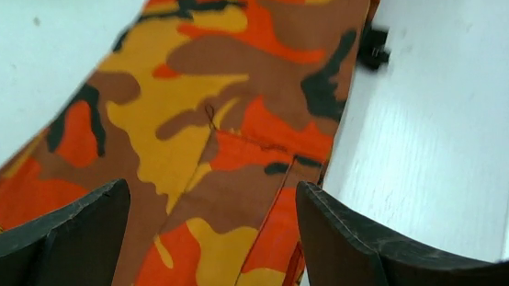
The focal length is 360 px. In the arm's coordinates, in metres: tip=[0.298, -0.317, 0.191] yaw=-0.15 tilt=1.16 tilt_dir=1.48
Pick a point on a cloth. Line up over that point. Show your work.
Cloth: at (213, 105)
Going straight down, the gripper lands at: (240, 215)
Offset right in the image ~ -0.022 m
Offset up in the image ~ 0.092 m
Image right, in the arm's axes = (cos(yaw), sin(yaw)) = (cos(-0.15), sin(-0.15)) = (0.989, -0.149)
Image up, in the arm's axes = (-sin(yaw), cos(yaw)) = (0.149, 0.989)
Move = offset right * image right + offset up * image up = -0.022 * (0.989, -0.149) + 0.092 * (0.149, 0.989) = (-0.008, 0.094) m
New position = tip + move = (0.298, -0.317) + (-0.008, 0.094) = (0.290, -0.223) m
Distance to move = sqrt((-0.008)**2 + 0.094**2) = 0.094 m
Already lined up (within 0.02 m)? 0.094 >= 0.02, so no
